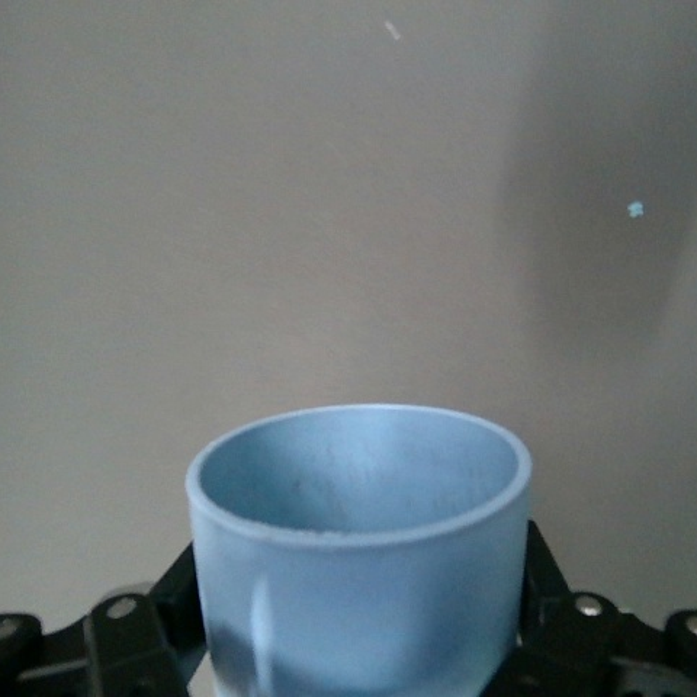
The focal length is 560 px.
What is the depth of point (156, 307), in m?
0.34
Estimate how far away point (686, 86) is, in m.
0.27
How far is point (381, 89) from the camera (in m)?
0.29
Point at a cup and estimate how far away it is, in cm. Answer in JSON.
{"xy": [385, 580], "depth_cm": 9.6}
